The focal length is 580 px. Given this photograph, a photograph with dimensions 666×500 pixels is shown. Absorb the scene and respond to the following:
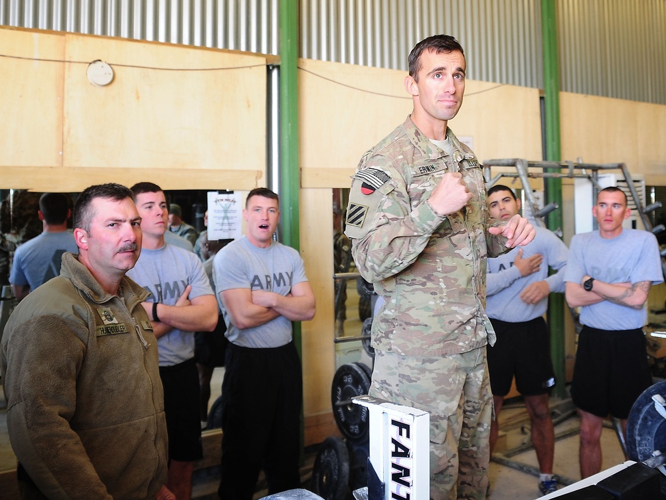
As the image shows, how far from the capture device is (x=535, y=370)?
139 inches

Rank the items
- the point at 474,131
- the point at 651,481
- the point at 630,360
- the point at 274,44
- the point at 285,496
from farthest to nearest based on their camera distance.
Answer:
the point at 474,131, the point at 274,44, the point at 630,360, the point at 651,481, the point at 285,496

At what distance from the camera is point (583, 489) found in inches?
62.7

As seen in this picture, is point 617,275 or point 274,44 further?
point 274,44

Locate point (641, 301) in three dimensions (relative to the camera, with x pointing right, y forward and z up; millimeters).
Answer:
(1728, 3255, -290)

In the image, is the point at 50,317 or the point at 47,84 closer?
the point at 50,317

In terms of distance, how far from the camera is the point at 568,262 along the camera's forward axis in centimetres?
357

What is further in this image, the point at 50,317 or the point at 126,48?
the point at 126,48

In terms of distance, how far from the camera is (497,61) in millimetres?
5050

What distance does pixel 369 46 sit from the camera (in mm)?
4433

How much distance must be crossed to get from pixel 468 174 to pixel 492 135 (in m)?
3.20

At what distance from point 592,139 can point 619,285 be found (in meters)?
2.78

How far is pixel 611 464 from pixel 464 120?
2790 millimetres

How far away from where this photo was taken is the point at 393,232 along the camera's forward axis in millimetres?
1677

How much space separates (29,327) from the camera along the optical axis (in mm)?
1546

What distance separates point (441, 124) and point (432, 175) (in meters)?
0.22

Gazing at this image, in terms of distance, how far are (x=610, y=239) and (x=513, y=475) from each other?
1616 mm

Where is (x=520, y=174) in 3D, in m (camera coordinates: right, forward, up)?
(1.39, 4.31, 0.56)

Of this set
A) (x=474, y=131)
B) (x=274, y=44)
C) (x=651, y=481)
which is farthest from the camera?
(x=474, y=131)

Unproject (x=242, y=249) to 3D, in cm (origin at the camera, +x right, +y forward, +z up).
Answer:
(-50, 324, 0)

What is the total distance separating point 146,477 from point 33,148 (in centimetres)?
229

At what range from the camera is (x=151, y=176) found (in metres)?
3.60

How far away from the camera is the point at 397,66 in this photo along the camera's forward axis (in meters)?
4.56
